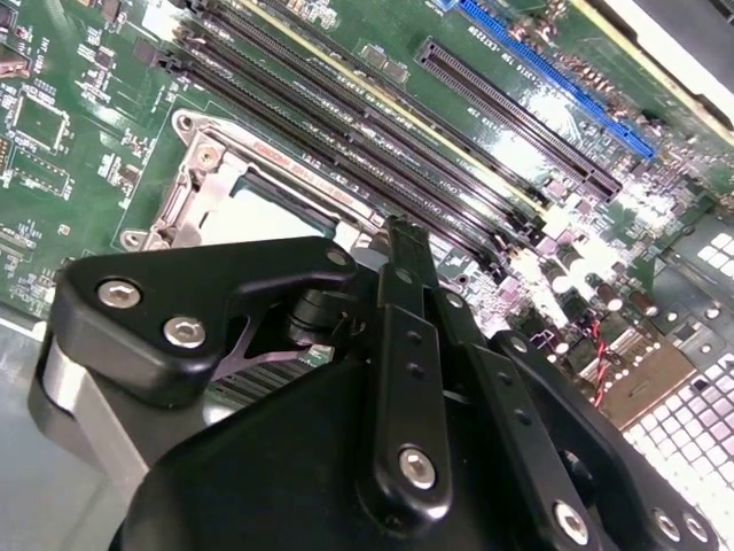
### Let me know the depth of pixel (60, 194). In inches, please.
Approx. 7 inches.

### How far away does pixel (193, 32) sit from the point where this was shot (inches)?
Approx. 6 inches.

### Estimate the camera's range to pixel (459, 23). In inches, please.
Approx. 6 inches.

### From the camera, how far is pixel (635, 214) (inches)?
Approx. 7 inches.

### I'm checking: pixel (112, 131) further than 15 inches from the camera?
No.

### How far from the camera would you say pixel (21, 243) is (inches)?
Approx. 7 inches.

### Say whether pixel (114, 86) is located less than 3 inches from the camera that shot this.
No.

